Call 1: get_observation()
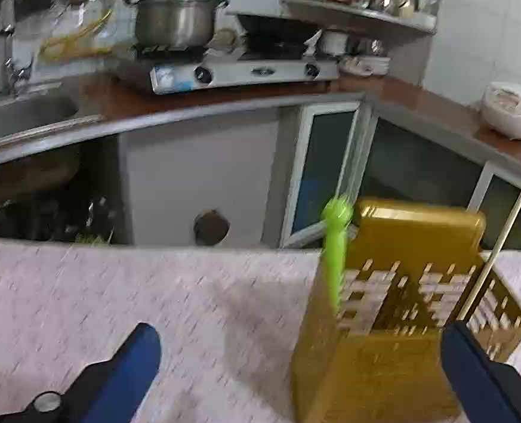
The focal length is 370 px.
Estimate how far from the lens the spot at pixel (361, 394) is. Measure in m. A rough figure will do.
0.2
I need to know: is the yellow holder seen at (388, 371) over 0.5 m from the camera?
No.
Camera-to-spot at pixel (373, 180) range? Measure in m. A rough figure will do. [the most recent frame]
1.4
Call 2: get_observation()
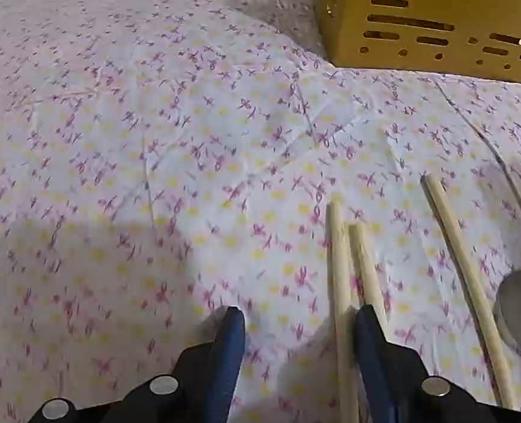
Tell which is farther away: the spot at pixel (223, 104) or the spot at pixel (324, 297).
spot at pixel (223, 104)
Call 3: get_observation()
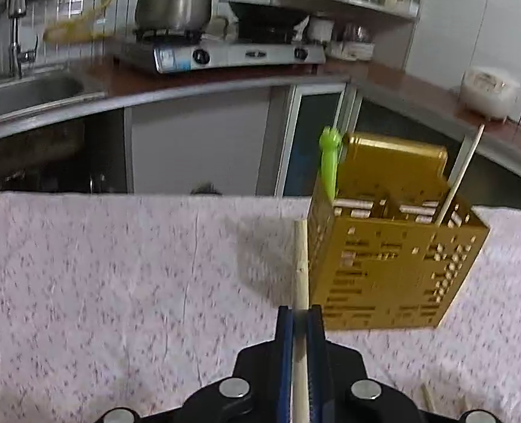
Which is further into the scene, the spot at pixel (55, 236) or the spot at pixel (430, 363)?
spot at pixel (55, 236)
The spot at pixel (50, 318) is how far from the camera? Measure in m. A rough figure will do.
0.3
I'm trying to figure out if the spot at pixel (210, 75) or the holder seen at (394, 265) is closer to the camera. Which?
holder seen at (394, 265)
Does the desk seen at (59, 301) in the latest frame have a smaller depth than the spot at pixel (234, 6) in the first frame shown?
Yes.
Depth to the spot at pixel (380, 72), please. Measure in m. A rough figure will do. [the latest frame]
1.6
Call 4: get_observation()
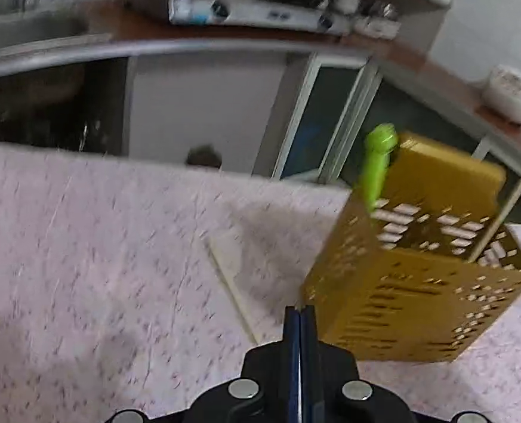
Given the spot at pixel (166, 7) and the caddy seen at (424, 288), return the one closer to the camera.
caddy seen at (424, 288)
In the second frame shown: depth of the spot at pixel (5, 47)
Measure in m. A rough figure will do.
0.2
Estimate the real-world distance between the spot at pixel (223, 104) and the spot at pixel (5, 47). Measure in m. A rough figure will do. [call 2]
0.2
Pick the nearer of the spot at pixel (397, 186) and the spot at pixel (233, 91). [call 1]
spot at pixel (233, 91)
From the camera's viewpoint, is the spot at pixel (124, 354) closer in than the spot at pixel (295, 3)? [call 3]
Yes.
